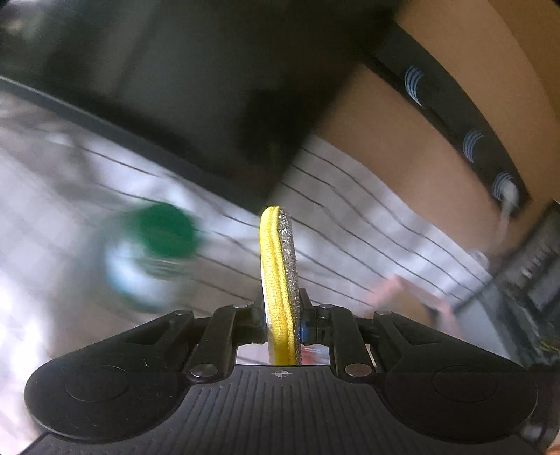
**Question:** Which sits closer to the camera, pixel [205, 267] or the green-capped bottle at [154, 252], in this frame?
**Answer:** That's the green-capped bottle at [154, 252].

**Question:** how far is pixel [205, 267] from pixel [320, 339] in real life
**Answer:** The distance is about 22.5 cm.

**Question:** Need the farther of pixel [159, 382] and pixel [113, 282] from the camera.
**Answer:** pixel [113, 282]

**Question:** Is pixel [320, 339] more than 21 cm from where the picture was taken? Reply YES or NO.
**Answer:** NO

